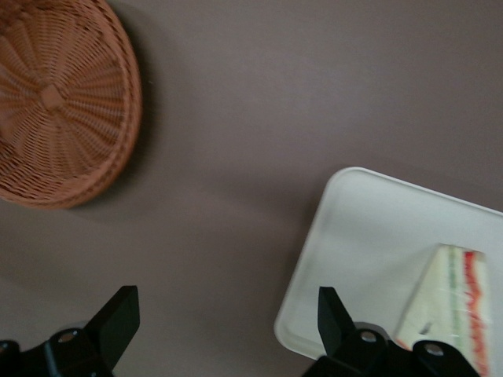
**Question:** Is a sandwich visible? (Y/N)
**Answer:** Y

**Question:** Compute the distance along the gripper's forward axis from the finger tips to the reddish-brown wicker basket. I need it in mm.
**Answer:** 273 mm

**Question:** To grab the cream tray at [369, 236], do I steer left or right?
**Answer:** Right

